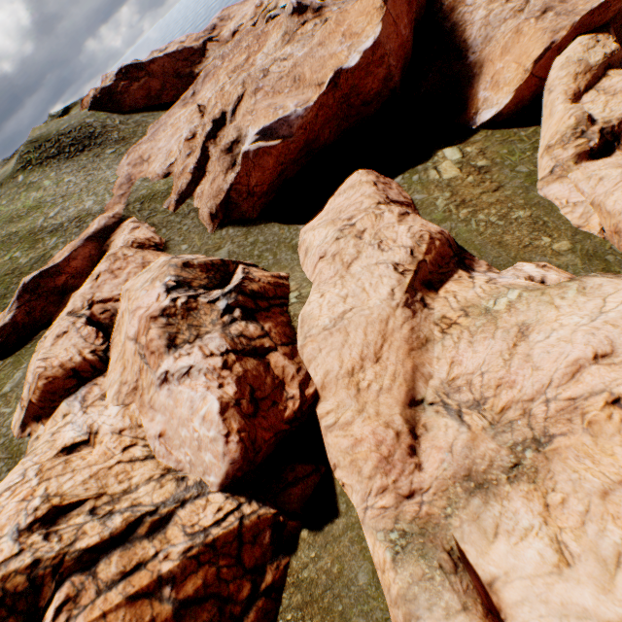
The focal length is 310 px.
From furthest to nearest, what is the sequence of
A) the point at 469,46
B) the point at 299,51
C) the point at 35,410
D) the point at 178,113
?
the point at 178,113 > the point at 299,51 > the point at 469,46 > the point at 35,410

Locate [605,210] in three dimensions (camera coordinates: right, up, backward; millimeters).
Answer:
(17739, 6049, -18703)

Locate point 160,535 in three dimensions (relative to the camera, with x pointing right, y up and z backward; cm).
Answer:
(-618, -922, -1280)

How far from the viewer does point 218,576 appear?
12.1 m

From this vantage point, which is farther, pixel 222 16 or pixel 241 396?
pixel 222 16

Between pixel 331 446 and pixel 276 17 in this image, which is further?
pixel 276 17

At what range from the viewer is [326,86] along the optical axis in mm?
27531

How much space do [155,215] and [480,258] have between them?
31877mm

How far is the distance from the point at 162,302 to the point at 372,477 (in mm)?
14466

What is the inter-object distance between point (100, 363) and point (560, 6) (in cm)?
4661

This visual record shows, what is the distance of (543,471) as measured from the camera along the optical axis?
1139 cm

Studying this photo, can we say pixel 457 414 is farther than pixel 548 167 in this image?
No

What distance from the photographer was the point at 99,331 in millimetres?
22953

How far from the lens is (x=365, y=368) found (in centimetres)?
1603

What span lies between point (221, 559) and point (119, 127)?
62970 mm

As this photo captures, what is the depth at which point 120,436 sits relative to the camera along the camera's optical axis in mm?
17094

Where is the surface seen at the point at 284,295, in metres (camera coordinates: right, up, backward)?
(-1.85, 1.05, -21.58)

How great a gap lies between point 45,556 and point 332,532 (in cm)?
1098

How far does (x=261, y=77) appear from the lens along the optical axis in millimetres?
34375

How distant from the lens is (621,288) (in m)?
12.0

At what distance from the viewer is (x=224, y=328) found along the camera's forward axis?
17344mm

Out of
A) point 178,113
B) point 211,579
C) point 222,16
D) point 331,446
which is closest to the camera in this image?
point 211,579

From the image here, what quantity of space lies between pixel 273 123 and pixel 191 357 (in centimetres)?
2215
